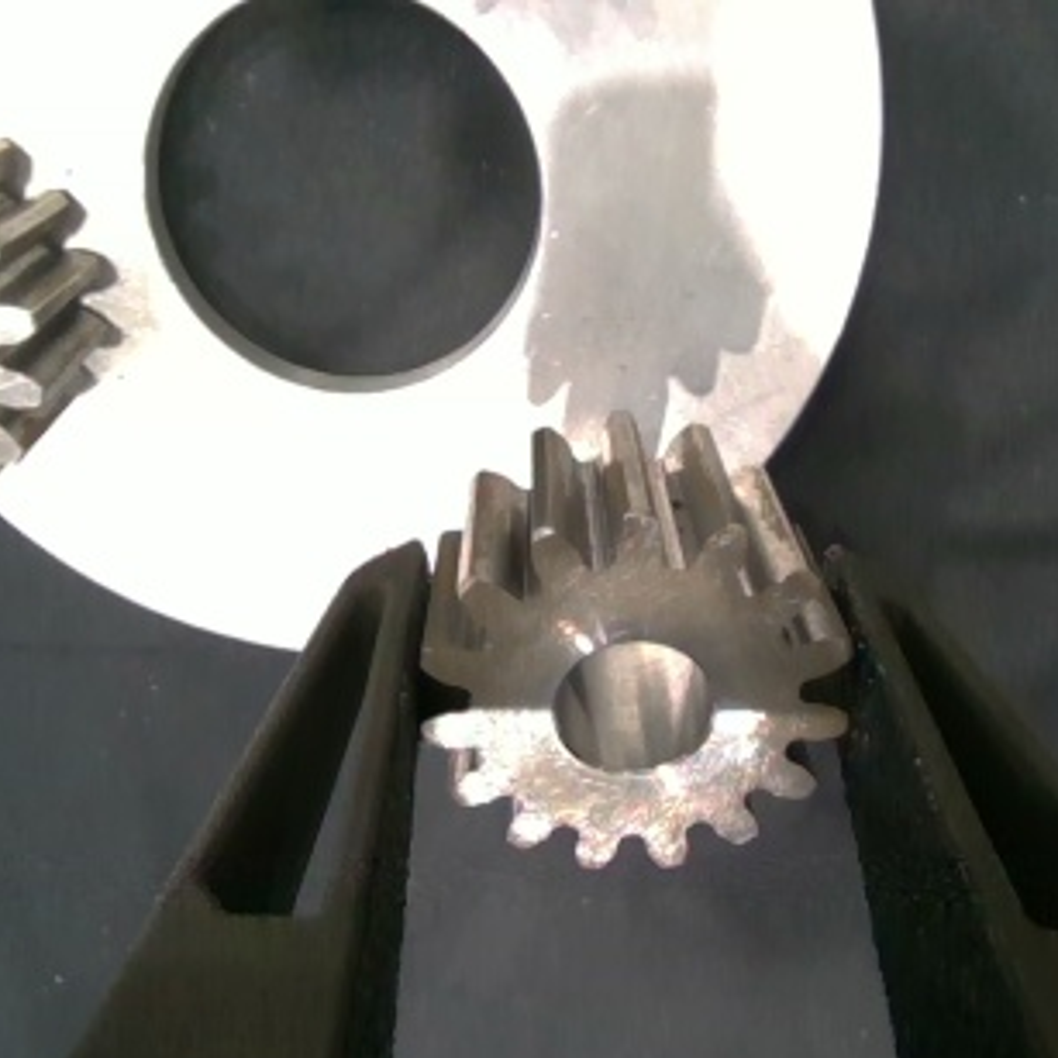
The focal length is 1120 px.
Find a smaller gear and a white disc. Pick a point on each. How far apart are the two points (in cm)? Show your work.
Smaller gear: pixel (632, 653), depth ≈ 10.9 cm
White disc: pixel (804, 208), depth ≈ 14.9 cm
Gap in the image plane ≈ 6.4 cm
Depth gap = 14.9 − 10.9 = 4.0 cm
Straight-line distance = √(gap in the image plane² + depth gap²) = √(6.4² + 4.0²) = 7.5 cm
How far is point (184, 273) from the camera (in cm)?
15.1
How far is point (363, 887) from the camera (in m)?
0.078
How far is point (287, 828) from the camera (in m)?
0.089
